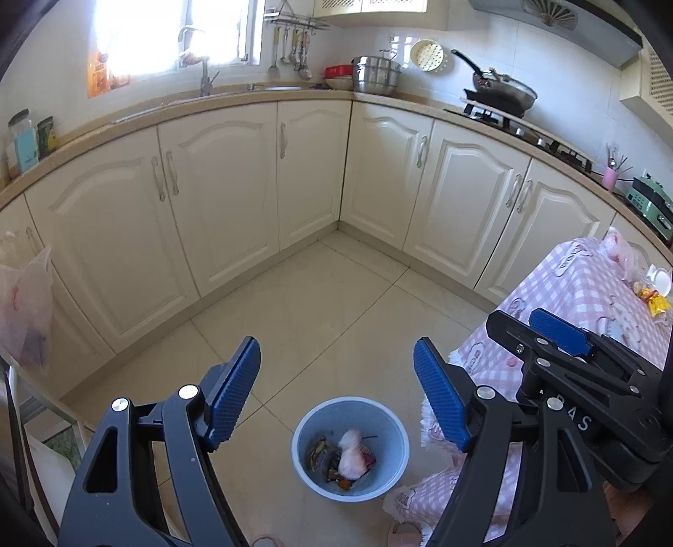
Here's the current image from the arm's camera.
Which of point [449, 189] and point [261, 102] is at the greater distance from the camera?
Point [449, 189] is further.
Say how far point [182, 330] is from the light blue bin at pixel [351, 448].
It comes to 76.3 cm.
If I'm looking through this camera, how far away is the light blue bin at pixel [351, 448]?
The light blue bin at pixel [351, 448] sits about 60.8 cm away.
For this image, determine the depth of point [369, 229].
Estimated at 136.2 cm.
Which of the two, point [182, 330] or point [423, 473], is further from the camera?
My answer is point [182, 330].
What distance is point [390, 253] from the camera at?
Somewhere near 134.7 cm.
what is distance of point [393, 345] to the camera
The depth is 96.3 cm.
